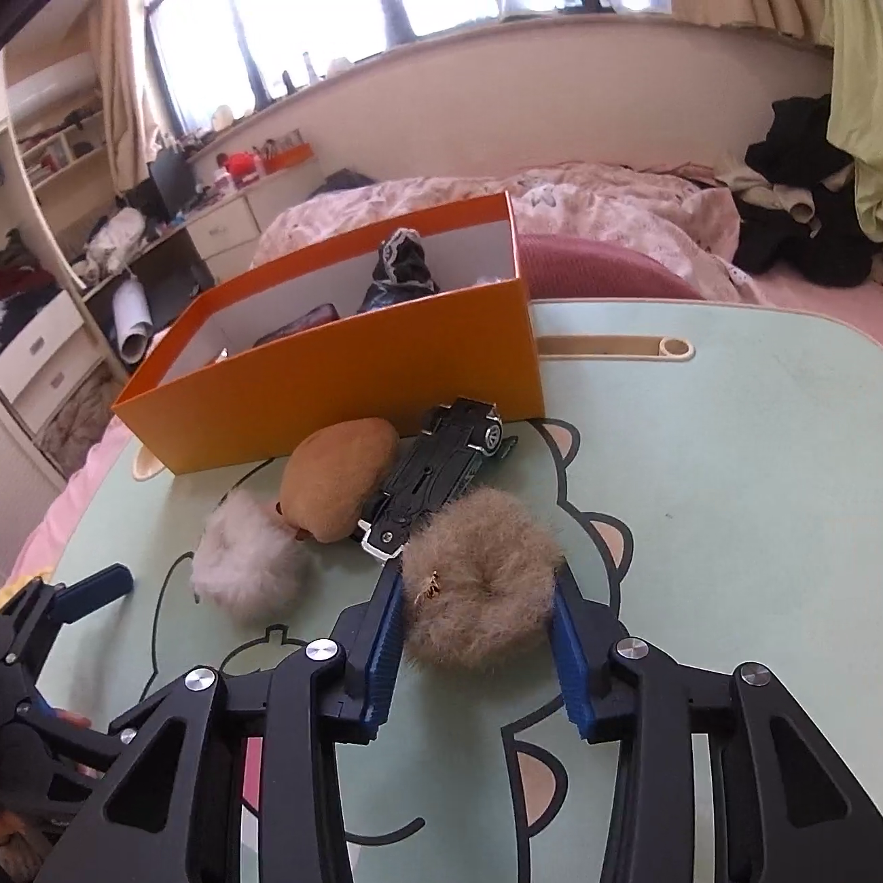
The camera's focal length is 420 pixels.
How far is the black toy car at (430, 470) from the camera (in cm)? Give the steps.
Physical span ~ 6.9 cm
Edges: (361, 544), (492, 404)
Span in pixels = sqrt((492 - 361)**2 + (544 - 404)**2) = 192 px
Depth = focal length * physical span / span in pixels = 420 * 6.9 / 192 = 15.1 cm
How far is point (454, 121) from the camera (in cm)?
102.2
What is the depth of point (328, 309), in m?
0.22
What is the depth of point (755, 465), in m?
0.14
